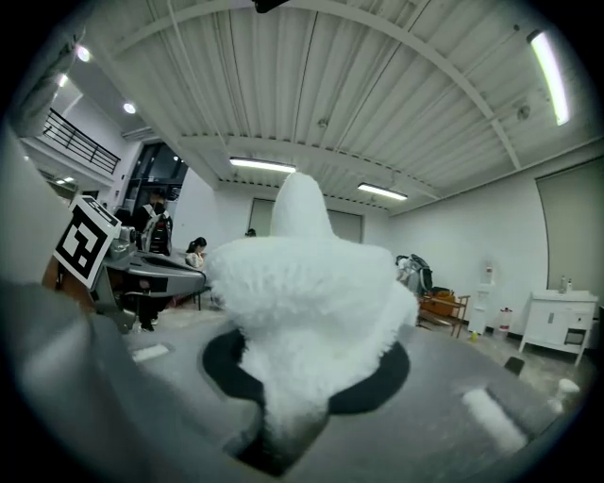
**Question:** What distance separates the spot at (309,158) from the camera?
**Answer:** About 224.6 cm.

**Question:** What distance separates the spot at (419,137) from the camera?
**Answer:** About 147.8 cm.

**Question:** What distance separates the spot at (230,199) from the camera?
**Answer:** About 382.5 cm.

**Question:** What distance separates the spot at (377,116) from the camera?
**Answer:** About 137.7 cm.

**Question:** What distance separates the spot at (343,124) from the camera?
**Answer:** About 162.8 cm.

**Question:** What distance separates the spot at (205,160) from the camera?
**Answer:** About 268.0 cm.

